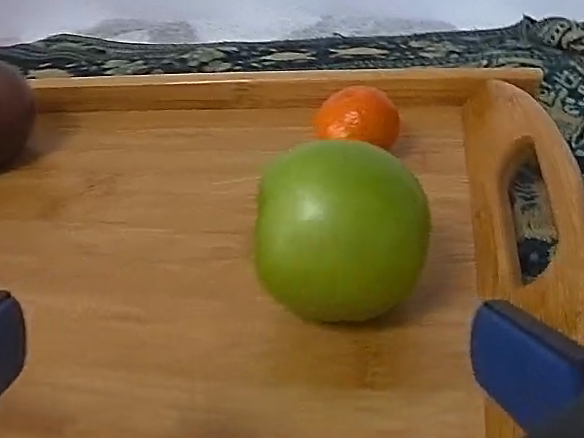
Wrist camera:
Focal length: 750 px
### What's the minimum gripper opening that fits around the green fruit near x=345, y=222 in cm?
5.4 cm

### Find the depth of the green fruit near x=345, y=222. Answer in cm.
21.5 cm

